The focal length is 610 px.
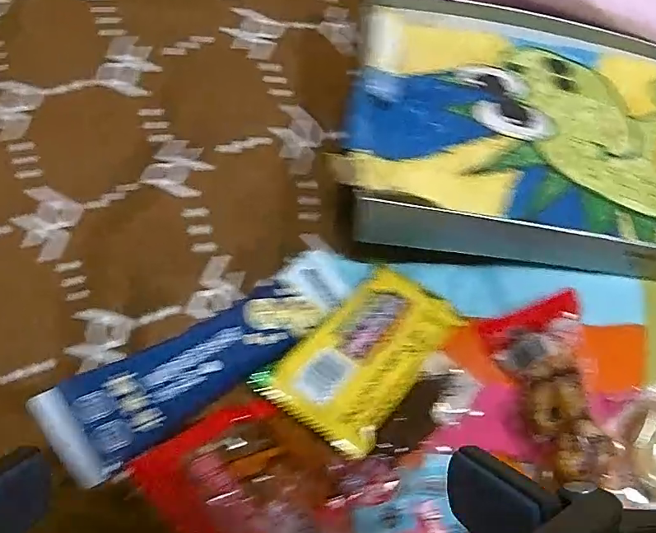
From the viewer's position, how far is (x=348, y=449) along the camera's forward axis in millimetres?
255

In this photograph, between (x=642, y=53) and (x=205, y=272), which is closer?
(x=205, y=272)

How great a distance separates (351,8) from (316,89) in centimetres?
9.9

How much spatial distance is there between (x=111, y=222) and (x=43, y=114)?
3.06 inches

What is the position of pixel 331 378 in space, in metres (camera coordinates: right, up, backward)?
(0.002, -0.050, -0.274)

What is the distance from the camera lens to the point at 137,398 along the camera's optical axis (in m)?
0.253

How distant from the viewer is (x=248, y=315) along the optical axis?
0.298m

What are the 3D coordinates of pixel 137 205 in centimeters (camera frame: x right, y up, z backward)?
(-9.7, 3.2, -30.3)

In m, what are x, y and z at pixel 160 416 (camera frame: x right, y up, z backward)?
(-0.072, -0.065, -0.254)

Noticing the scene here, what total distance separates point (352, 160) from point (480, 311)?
0.112m

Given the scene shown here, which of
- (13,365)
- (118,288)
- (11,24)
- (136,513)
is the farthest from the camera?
(11,24)

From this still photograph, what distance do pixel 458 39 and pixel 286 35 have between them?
0.649 feet

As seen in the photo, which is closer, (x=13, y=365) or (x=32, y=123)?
(x=13, y=365)

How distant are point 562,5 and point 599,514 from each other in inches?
19.92

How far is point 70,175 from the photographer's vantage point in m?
0.305

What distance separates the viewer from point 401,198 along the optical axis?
32.5 cm

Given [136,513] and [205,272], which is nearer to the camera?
[136,513]

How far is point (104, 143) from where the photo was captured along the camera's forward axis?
0.315m

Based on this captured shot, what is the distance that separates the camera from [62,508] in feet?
0.714

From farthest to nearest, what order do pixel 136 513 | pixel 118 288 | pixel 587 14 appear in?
1. pixel 587 14
2. pixel 118 288
3. pixel 136 513

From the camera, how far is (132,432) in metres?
0.246

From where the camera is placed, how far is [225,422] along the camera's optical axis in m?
0.273

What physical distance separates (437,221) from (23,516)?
263 mm
